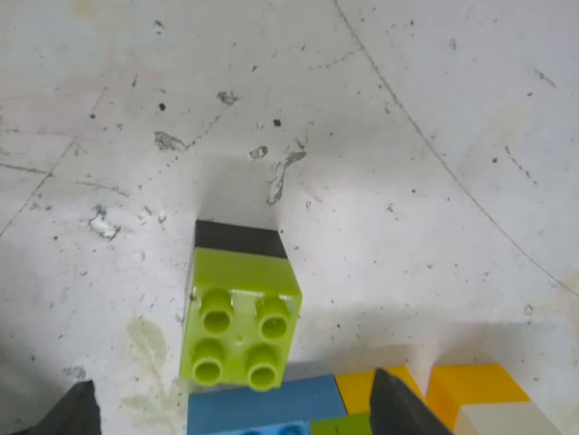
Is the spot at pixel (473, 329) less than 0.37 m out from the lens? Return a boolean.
True

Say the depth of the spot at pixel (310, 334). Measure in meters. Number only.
0.169

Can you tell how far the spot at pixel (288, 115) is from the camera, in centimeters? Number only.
13.1

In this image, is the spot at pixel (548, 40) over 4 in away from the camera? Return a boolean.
True

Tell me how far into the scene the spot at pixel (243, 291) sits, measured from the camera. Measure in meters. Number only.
0.108

